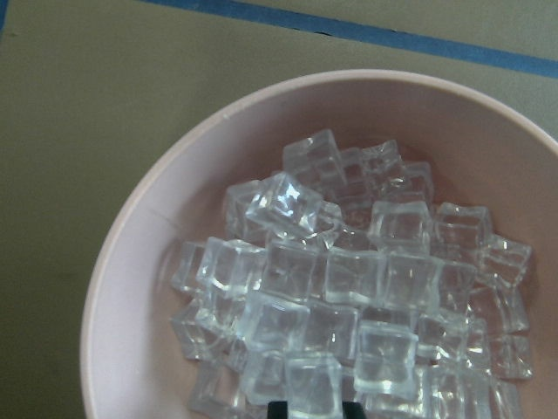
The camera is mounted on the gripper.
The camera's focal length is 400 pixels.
Input: If you stretched a string from pixel (268, 248) straight to pixel (544, 56), how long would it be?
a: 105 millimeters b: 204 millimeters
Output: b
Input: Measure the straight-line distance from pixel (161, 383) to pixel (408, 35).
a: 75 millimeters b: 43 millimeters c: 231 millimeters d: 132 millimeters
Output: c
Input: How far from the camera would you say pixel (161, 383) is?
a: 108 millimeters b: 321 millimeters c: 186 millimeters
Output: c
Input: Which of pixel (408, 35) and pixel (506, 242) is at the greater distance from the camera?
a: pixel (408, 35) b: pixel (506, 242)
Output: a
Input: Which of the two, pixel (268, 248) or pixel (544, 56), is further from the camera?
a: pixel (544, 56) b: pixel (268, 248)
Output: a
Input: For this image, determine the depth of pixel (168, 274).
a: 192 millimeters b: 360 millimeters c: 102 millimeters
Output: a
Input: how far away is pixel (478, 333) from the camera in this shot
a: 187 millimeters b: 355 millimeters
Output: a
